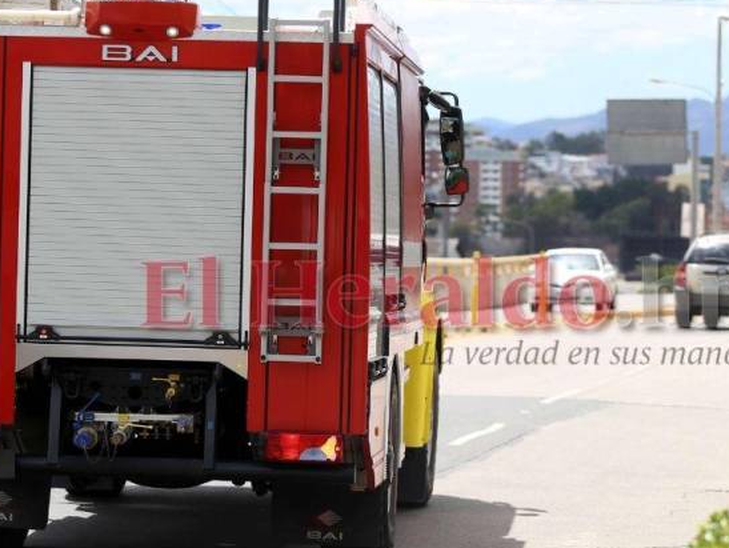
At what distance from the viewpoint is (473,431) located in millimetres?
18784

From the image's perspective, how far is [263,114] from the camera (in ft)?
32.5

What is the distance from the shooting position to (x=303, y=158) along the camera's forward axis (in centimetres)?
984

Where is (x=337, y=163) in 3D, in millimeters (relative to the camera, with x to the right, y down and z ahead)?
(-130, -541, 9801)

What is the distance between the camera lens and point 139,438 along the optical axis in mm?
10359

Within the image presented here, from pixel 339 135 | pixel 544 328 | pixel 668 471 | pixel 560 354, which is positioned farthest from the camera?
pixel 544 328

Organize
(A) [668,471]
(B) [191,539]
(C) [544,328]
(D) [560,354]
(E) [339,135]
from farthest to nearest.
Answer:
(C) [544,328] → (D) [560,354] → (A) [668,471] → (B) [191,539] → (E) [339,135]

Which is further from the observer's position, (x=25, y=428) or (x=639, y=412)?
(x=639, y=412)

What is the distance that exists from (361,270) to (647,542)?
325 cm

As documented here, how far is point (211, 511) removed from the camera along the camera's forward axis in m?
13.2

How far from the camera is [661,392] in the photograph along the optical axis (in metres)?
23.3

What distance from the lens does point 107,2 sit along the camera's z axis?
9.88 metres

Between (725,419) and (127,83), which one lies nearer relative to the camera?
(127,83)

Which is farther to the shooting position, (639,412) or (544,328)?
(544,328)

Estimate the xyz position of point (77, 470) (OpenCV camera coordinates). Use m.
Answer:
(-1.44, 0.99, 10.07)

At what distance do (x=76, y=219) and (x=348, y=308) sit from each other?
1.45 metres

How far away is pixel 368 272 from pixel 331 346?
409mm

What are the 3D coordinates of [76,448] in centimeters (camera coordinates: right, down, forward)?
(-146, 89, 1017)

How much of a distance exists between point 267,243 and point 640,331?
27.3 meters

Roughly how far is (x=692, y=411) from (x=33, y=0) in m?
11.9

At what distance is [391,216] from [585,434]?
325 inches

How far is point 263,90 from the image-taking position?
32.5ft

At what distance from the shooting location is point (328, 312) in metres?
9.83
